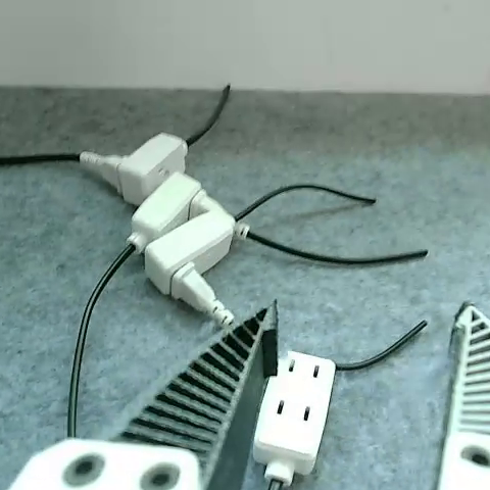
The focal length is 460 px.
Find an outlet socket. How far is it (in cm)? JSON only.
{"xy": [292, 403], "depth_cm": 20.7}
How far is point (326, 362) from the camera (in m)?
0.223
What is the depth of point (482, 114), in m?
0.487
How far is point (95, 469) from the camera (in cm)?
7.3
